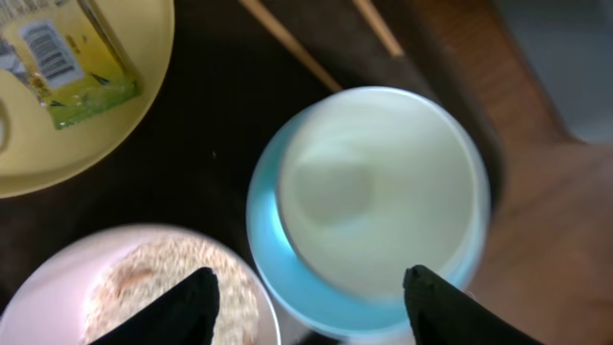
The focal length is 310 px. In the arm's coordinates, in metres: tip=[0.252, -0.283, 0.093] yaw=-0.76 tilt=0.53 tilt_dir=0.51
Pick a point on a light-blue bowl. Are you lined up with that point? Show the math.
Light-blue bowl: pixel (343, 316)
Going straight down, the gripper lands at: (286, 245)
Offset right in the picture ≈ 0.027 m
Offset up in the picture ≈ -0.033 m
Picture right, in the arm's axes = (cos(yaw), sin(yaw)) = (cos(-0.76), sin(-0.76)) = (0.725, -0.689)
Picture up, in the arm's axes = (-sin(yaw), cos(yaw)) = (0.689, 0.725)
Move = offset right × picture right + offset up × picture up = 0.027 × (0.725, -0.689) + (-0.033) × (0.689, 0.725) = (-0.003, -0.043) m
Target = tip + move = (0.252, -0.283) + (-0.003, -0.043) = (0.249, -0.326) m
Distance to move = √((-0.003)² + (-0.043)²) = 0.043 m
Lined up (within 0.02 m)? 0.043 ≥ 0.02, so no
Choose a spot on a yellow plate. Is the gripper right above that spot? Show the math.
Yellow plate: pixel (45, 153)
Going straight down, the gripper lands at: (286, 245)
Offset right in the picture ≈ -0.128 m
Offset up in the picture ≈ 0.046 m
Picture right, in the arm's axes = (cos(yaw), sin(yaw)) = (cos(-0.76), sin(-0.76)) = (0.725, -0.689)
Picture up, in the arm's axes = (-sin(yaw), cos(yaw)) = (0.689, 0.725)
Move = offset right × picture right + offset up × picture up = -0.128 × (0.725, -0.689) + 0.046 × (0.689, 0.725) = (-0.061, 0.122) m
Target = tip + move = (0.252, -0.283) + (-0.061, 0.122) = (0.191, -0.161) m
Distance to move = √((-0.061)² + 0.122²) = 0.136 m
Lined up (within 0.02 m)? 0.136 ≥ 0.02, so no
